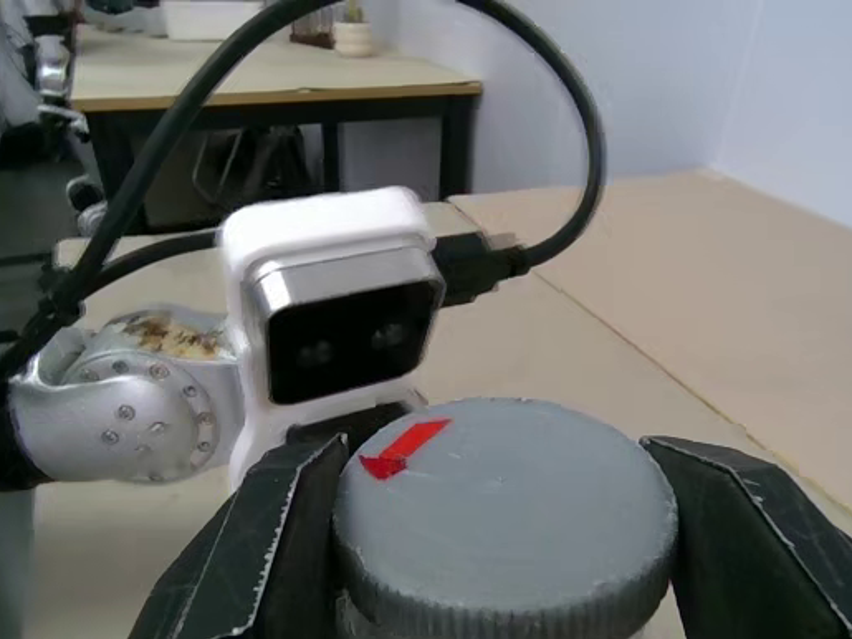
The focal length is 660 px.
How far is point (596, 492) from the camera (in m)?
0.090
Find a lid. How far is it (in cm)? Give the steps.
Location: (505, 528)
Opposite edges: (336, 505), (669, 559)
Size in pixels = sqrt((669 - 336)^2 + (559 - 505)^2) = 337 px
Physical size: about 4.3 cm
Depth = focal length * physical size / size in pixels = 660 * 4.3 / 337 = 8.4 cm
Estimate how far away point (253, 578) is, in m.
0.063
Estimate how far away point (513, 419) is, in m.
0.106
